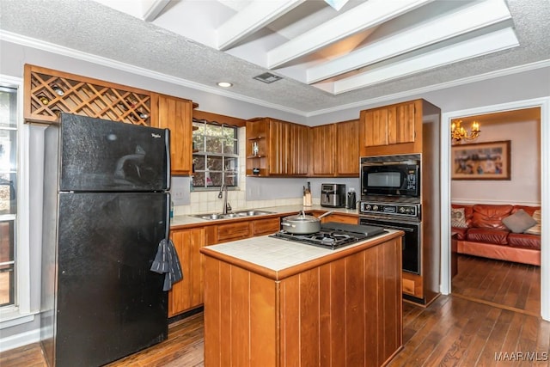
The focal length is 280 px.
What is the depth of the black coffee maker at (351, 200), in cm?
428.5
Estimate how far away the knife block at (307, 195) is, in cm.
468.0
